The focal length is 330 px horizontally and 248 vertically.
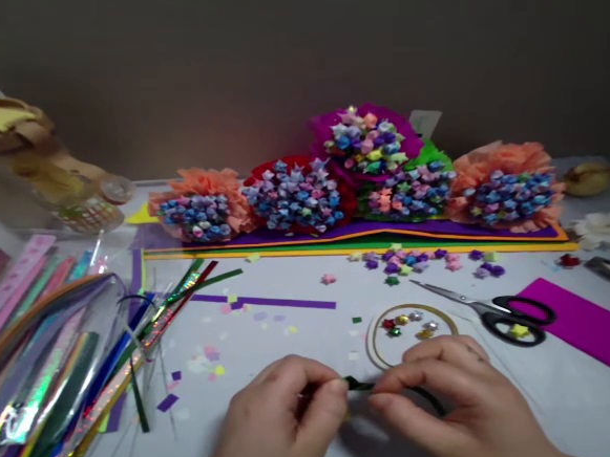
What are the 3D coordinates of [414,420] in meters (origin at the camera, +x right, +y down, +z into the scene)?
(0.062, 0.143, 0.160)

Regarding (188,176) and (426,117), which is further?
(426,117)

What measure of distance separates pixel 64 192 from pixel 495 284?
49.4 centimetres

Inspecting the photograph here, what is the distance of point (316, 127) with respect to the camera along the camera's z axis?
378 millimetres

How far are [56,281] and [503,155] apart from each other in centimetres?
49.8

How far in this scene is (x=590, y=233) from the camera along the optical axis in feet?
1.174

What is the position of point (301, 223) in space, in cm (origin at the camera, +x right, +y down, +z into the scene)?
(-0.4, -0.4, 38.4)

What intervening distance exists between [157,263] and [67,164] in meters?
0.151

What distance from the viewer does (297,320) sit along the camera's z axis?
306 millimetres

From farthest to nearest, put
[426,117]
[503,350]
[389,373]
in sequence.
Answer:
1. [426,117]
2. [503,350]
3. [389,373]

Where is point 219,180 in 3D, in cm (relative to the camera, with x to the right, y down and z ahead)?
(-9.1, -6.4, 37.4)

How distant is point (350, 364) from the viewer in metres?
0.266

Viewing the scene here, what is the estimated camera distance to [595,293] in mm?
309

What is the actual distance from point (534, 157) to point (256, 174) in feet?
0.960

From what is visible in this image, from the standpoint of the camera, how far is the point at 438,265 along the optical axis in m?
0.350

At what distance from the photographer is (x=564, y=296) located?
1.010 feet

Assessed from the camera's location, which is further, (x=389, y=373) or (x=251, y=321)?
(x=251, y=321)

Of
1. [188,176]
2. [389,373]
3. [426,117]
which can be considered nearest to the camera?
[389,373]

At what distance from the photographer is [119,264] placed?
1.220 ft

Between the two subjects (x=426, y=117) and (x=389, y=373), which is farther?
(x=426, y=117)

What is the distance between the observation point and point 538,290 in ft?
1.033

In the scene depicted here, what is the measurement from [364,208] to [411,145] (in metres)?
0.096

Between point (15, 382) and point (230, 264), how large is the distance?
226mm
